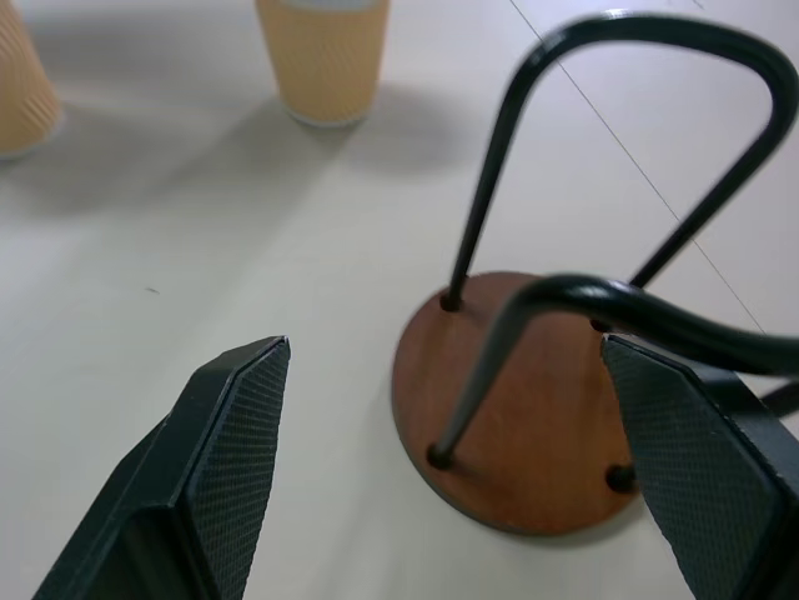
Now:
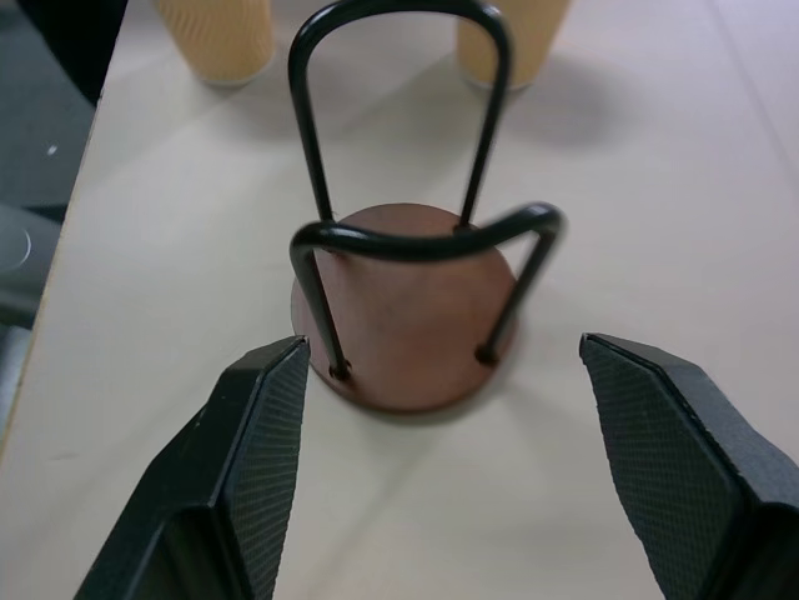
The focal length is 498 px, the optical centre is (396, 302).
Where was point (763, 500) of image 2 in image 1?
on the gripper
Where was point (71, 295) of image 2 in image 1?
out of view
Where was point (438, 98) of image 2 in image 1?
[268, 141]
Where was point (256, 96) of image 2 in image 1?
[46, 165]
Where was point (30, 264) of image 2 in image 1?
out of view
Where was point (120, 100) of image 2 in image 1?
out of view
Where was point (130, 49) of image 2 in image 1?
out of view
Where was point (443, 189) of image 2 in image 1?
[287, 237]
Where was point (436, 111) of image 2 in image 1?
[267, 156]
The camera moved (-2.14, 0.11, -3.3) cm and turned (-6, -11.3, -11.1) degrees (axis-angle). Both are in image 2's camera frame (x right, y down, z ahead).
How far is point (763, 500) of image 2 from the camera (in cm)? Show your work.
In image 1: it moves with the camera, so can't triangulate
Estimated depth ≈ 5.6 cm
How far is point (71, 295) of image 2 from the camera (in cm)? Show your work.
In image 1: out of view, so can't triangulate
Estimated depth ≈ 23.5 cm
